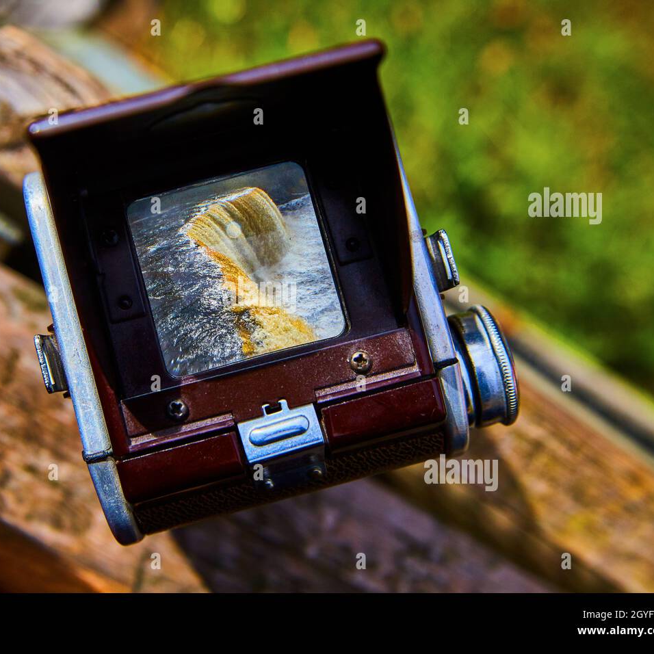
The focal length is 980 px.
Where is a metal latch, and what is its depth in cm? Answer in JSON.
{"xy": [284, 443], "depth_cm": 22.2}
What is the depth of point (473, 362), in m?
0.241
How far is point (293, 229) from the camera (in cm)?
23.3
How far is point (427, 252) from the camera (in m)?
0.234
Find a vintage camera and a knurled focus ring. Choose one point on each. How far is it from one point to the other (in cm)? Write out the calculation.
Vintage camera: pixel (249, 293), depth ≈ 23.1 cm
Knurled focus ring: pixel (501, 363), depth ≈ 24.1 cm
Offset in the image plane ≈ 6.4 cm
Depth offset = 24.1 - 23.1 = 1.0 cm
Distance = √(offset in the image plane² + depth offset²) = √(6.4² + 1.0²) = 6.5 cm
